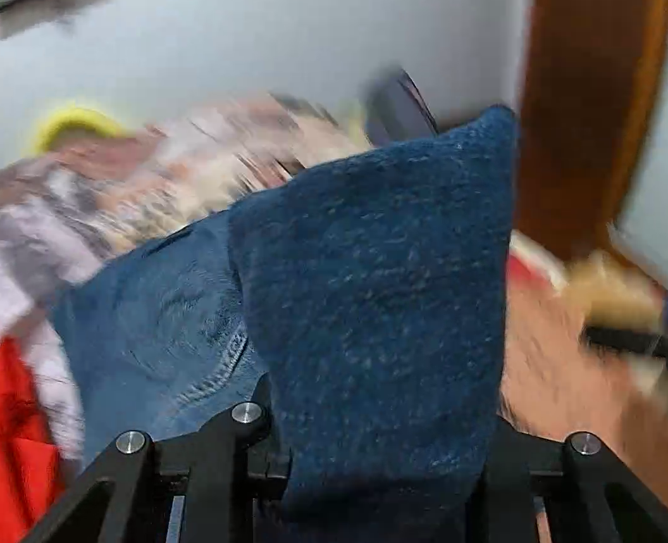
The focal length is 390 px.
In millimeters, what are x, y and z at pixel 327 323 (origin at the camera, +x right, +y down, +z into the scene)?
(-1, 9, 69)

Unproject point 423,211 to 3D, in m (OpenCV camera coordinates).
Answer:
(0.015, -0.010, 0.064)

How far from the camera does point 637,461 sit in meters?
0.200

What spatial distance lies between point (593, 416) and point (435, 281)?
0.276 meters

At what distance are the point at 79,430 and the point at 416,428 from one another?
33.7 cm

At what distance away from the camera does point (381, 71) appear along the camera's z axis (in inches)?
57.27

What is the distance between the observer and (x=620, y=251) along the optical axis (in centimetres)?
98.1

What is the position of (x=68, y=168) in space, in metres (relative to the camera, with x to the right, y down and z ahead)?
(-0.419, -0.150, 0.488)

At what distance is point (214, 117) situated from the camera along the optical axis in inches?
23.20

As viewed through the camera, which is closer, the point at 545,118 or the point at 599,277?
the point at 599,277

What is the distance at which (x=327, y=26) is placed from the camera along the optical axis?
1.235 meters

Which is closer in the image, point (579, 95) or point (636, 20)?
point (636, 20)

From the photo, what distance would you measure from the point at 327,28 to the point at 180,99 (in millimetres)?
595

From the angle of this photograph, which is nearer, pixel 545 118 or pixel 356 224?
pixel 356 224

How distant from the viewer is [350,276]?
2.66 inches

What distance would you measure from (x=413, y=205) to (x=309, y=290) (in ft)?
0.077

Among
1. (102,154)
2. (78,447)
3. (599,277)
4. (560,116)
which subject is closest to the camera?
(78,447)

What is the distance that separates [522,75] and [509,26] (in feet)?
0.918

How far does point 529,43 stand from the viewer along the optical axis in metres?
1.558

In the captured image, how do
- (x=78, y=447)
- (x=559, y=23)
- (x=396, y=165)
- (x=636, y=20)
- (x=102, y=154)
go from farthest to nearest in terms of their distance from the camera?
(x=559, y=23), (x=636, y=20), (x=102, y=154), (x=78, y=447), (x=396, y=165)

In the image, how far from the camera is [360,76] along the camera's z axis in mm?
1431

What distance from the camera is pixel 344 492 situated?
2.76 inches
